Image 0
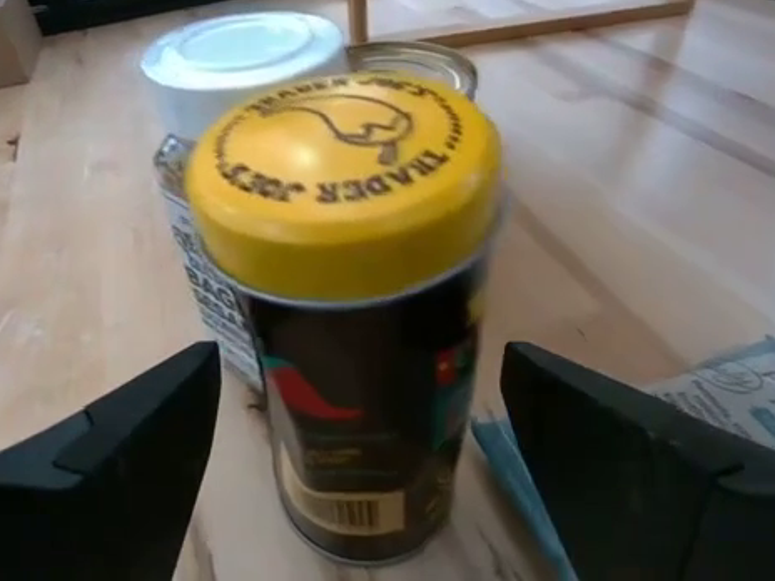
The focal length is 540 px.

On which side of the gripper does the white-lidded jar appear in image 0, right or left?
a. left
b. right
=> a
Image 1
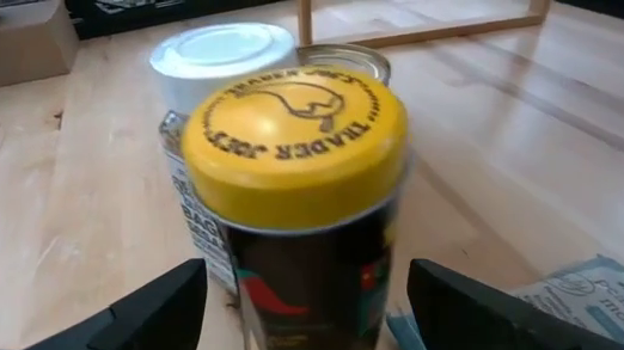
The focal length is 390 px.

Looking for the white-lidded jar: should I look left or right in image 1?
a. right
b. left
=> b
